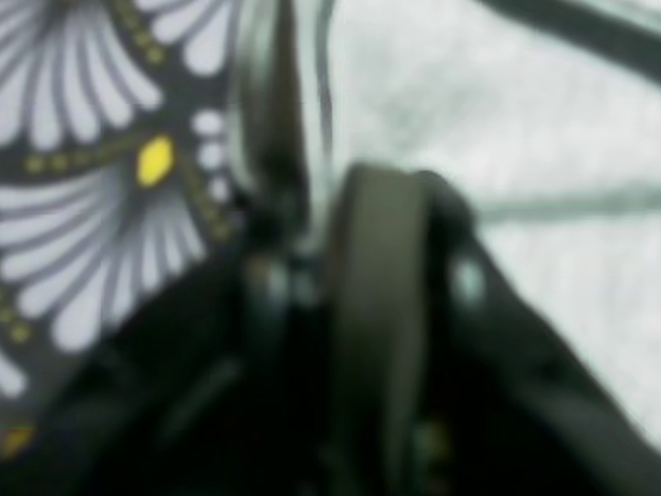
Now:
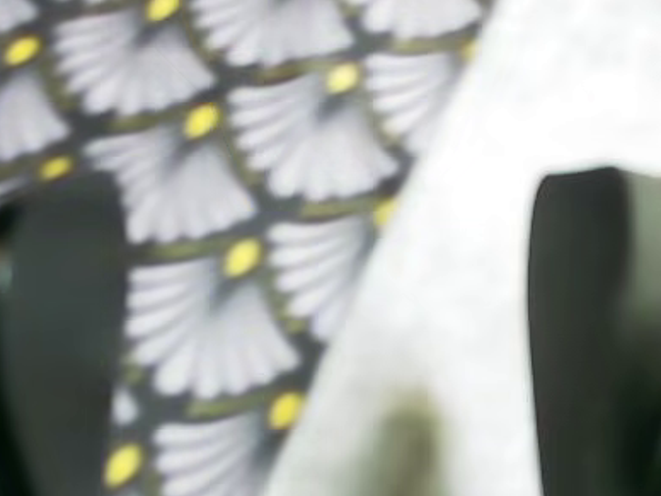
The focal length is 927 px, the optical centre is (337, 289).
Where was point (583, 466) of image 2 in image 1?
on the gripper
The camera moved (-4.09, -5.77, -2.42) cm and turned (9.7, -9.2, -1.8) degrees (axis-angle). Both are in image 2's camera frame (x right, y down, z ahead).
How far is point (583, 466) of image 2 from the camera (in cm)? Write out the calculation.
Match in image 1: it moves with the camera, so can't triangulate
Estimated depth ≈ 9.1 cm
